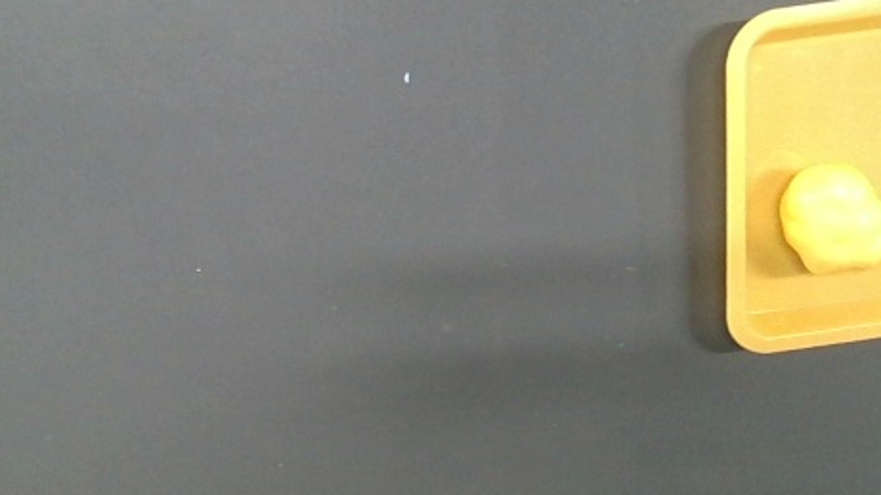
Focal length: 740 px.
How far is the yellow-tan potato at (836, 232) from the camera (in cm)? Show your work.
Actual size ≈ 8.4 cm
Edge pixels: (826, 165), (843, 271)
Size in pixels = √((843 − 826)² + (271 − 165)²) = 107 px
Depth = focal length × actual size / size in pixels = 740 × 8.4 / 107 = 58.1 cm
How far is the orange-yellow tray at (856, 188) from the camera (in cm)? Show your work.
Actual size ≈ 26.6 cm
Edge pixels: (856, 0), (856, 341)
Size in pixels = 341 − 0 = 341 px
Depth = focal length × actual size / size in pixels = 740 × 26.6 / 341 = 57.7 cm
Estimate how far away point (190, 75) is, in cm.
55.0
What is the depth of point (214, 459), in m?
0.64
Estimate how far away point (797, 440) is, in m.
0.66
